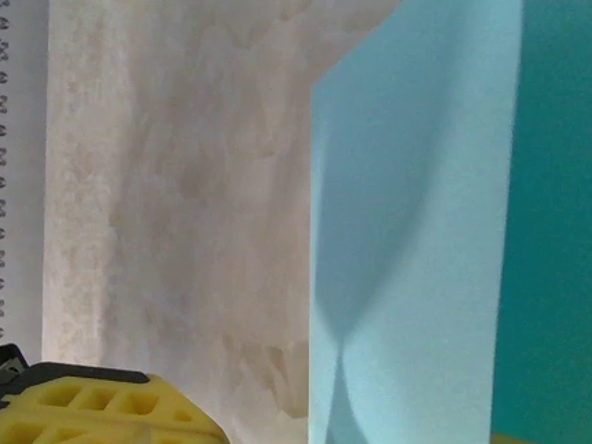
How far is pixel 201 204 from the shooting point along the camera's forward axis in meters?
0.232

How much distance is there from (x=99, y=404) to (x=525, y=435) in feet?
0.370

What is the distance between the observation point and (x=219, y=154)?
0.218 metres

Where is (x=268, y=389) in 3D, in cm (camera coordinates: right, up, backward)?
(-0.9, -5.7, -18.2)

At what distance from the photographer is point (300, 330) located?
167mm

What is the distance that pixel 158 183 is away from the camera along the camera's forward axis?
27.8 centimetres

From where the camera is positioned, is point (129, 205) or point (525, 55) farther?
point (129, 205)

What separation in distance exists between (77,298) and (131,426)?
39.0 cm

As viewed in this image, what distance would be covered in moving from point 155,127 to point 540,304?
228 millimetres

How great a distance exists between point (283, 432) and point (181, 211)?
0.387 feet

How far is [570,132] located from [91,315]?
375mm

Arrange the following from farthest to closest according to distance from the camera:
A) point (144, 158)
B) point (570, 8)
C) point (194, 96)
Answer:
1. point (144, 158)
2. point (194, 96)
3. point (570, 8)

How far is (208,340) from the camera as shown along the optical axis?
0.224m

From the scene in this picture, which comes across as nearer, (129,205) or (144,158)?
(144,158)

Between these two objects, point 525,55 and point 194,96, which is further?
point 194,96

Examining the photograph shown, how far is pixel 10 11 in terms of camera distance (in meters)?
0.614

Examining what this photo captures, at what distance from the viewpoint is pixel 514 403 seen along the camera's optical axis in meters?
0.103

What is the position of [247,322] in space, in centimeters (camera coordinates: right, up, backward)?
(-1.8, -3.7, -19.5)

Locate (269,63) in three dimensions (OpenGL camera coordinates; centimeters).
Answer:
(-0.9, 5.3, -18.6)

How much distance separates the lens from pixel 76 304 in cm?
44.7

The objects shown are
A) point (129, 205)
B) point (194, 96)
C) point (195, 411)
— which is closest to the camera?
point (195, 411)

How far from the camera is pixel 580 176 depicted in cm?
9.4

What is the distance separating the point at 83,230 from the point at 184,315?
216 mm
